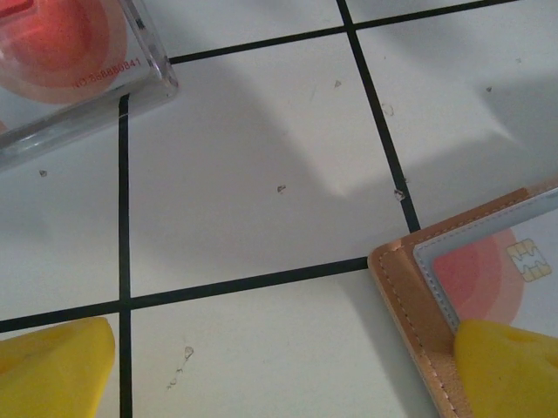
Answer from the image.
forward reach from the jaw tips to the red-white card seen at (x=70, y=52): 6.3 cm
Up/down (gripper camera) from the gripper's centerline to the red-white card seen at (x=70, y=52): up
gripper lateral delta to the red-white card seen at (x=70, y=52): 7.5 cm to the left
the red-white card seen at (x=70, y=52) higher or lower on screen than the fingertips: higher
